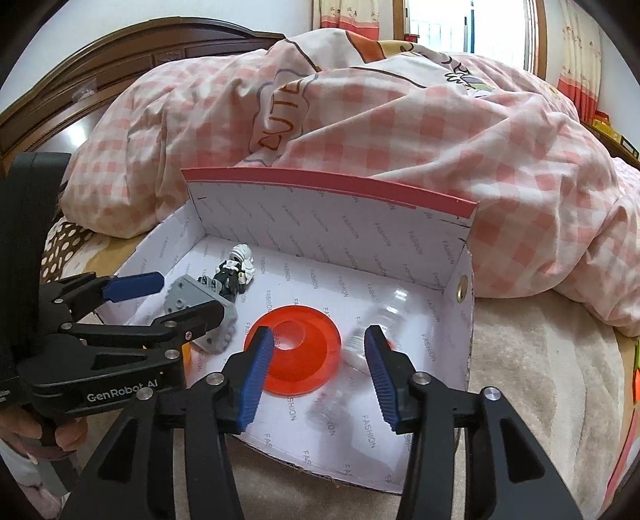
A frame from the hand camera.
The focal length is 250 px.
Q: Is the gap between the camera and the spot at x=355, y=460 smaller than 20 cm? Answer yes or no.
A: yes
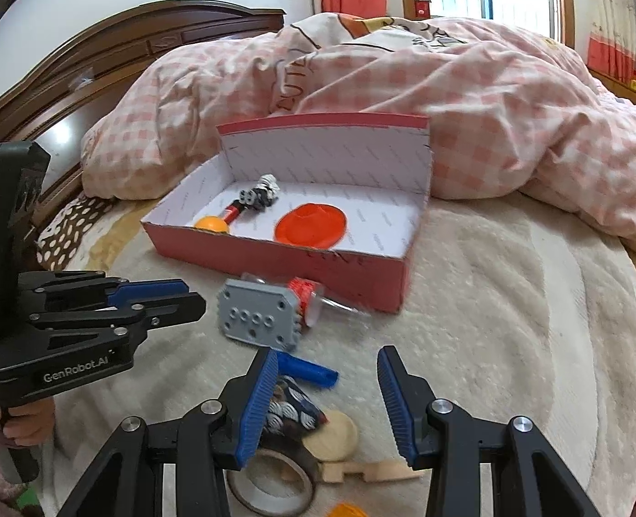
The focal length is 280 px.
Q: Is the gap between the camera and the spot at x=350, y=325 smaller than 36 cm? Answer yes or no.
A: yes
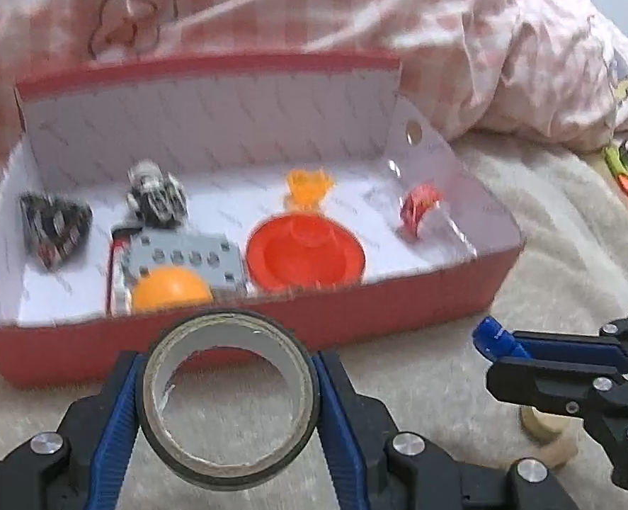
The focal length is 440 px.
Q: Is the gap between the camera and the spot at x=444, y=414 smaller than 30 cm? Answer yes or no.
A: yes
